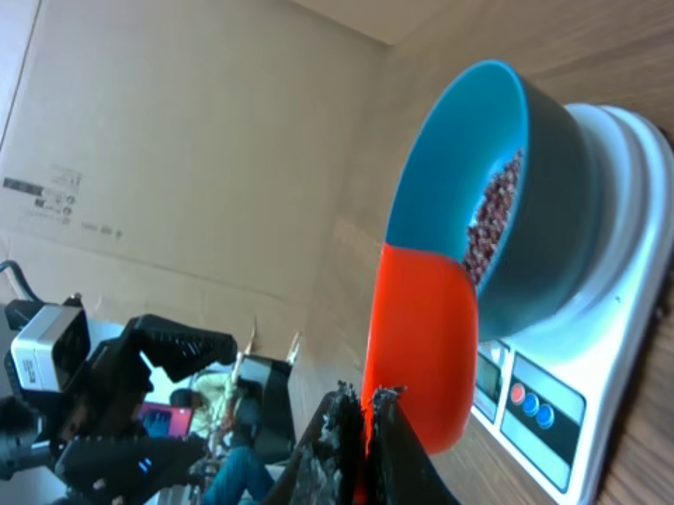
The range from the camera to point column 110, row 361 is 35.2 centimeters.
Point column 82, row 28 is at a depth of 91.2 centimeters.
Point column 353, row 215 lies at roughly 89.5 centimeters from the camera.
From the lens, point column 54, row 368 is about 29.3 centimeters away.
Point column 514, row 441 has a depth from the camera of 27.7 centimeters.
